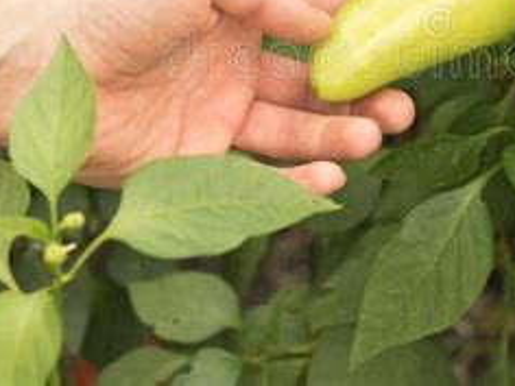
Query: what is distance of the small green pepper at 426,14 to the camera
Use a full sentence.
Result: The distance between the lens and the small green pepper at 426,14 is 74.7 centimetres.
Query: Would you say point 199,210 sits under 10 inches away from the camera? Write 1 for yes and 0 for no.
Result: 0
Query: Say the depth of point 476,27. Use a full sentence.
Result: In camera coordinates, point 476,27 has a depth of 75.0 centimetres.
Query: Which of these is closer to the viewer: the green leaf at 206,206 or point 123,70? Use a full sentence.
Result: Checking the green leaf at 206,206 against point 123,70, the one with less depth is the green leaf at 206,206.
